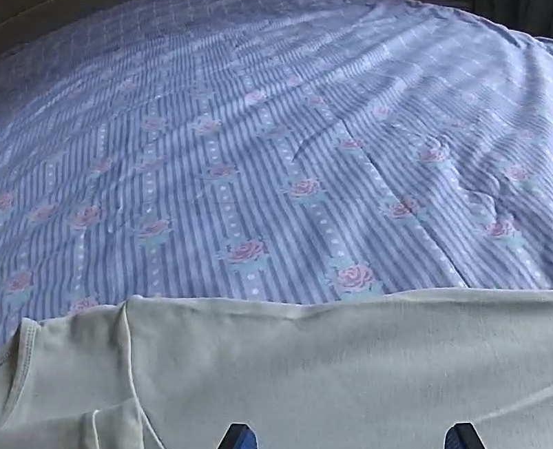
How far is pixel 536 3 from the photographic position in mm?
1324

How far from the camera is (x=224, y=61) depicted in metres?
0.576

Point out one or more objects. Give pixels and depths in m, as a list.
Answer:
- bed [356, 133]: 0.341 m
- pale shirt [191, 409]: 0.171 m

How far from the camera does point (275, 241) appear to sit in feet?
0.815

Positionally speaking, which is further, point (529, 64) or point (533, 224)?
point (529, 64)

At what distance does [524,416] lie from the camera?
0.149 m

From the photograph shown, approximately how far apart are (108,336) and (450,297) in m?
0.179

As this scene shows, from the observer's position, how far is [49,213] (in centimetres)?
31.2

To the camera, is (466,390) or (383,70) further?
(383,70)

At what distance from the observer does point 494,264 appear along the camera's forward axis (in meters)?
0.219

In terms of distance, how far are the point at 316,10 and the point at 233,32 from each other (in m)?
0.314

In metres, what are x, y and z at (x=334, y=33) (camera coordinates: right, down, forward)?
(0.083, -0.332, 0.671)

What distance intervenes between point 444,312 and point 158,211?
0.195m

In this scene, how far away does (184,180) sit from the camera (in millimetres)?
309

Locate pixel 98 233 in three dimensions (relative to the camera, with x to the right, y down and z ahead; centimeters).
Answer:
(-12.4, 0.0, 27.7)

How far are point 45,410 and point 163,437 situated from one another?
7.2cm

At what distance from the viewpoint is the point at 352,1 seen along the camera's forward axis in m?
1.149
